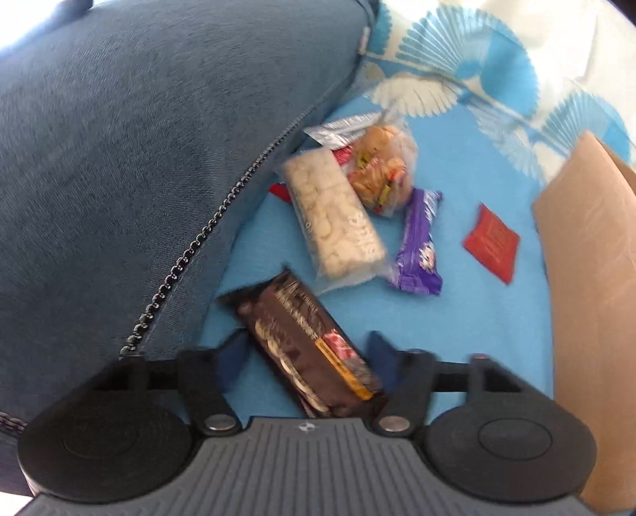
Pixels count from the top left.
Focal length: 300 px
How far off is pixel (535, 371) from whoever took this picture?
Close to 16.7 cm.
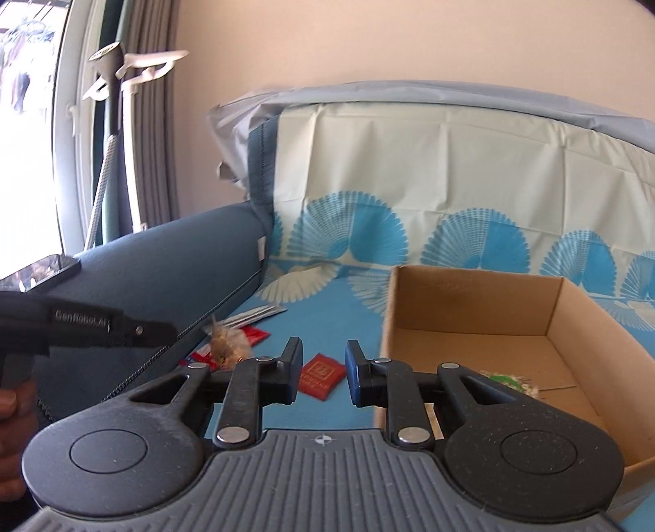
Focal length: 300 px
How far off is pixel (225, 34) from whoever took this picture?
Close to 76.6 cm.
